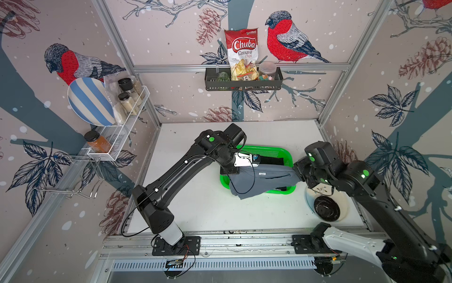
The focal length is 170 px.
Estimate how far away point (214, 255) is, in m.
0.725
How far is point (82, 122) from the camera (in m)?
0.633
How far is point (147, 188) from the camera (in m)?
0.431
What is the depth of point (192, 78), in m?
1.028
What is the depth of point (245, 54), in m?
0.835
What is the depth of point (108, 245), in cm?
76.4
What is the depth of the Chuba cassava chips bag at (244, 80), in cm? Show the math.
Endpoints: (231, 81), (258, 80)
Real size ~ 14.3 cm
Size in the image = sqrt((258 - 231)**2 + (81 - 80)**2) = 27 px
Distance = focal length * real size / size in the image = 170 * 14.3 / 27 = 90.0 cm
